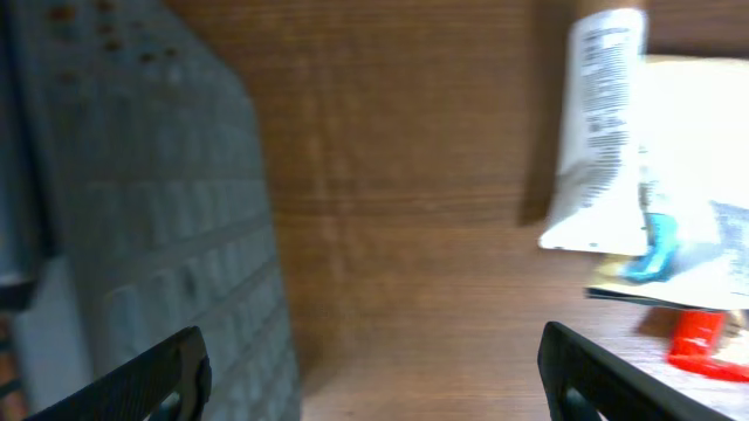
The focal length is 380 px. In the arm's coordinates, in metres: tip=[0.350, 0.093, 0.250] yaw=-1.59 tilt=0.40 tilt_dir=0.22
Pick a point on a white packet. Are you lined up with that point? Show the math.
White packet: at (597, 220)
Spot straight below the gripper: (402, 230)
Error right in the picture ≈ 0.155 m
Error up in the picture ≈ 0.017 m
Picture right, in the arm's axes = (cos(yaw), sin(yaw)) = (cos(-1.59), sin(-1.59)) = (-0.019, -1.000)
Picture up, in the arm's axes = (-sin(yaw), cos(yaw)) = (1.000, -0.019)
Move = error right × picture right + error up × picture up = 0.155 × (-0.019, -1.000) + 0.017 × (1.000, -0.019) = (0.014, -0.155) m
Target = tip + move = (0.350, 0.093) + (0.014, -0.155) = (0.364, -0.062) m
Distance to move = √(0.014² + (-0.155)²) = 0.156 m
Lined up (within 0.02 m)? 0.156 ≥ 0.02, so no
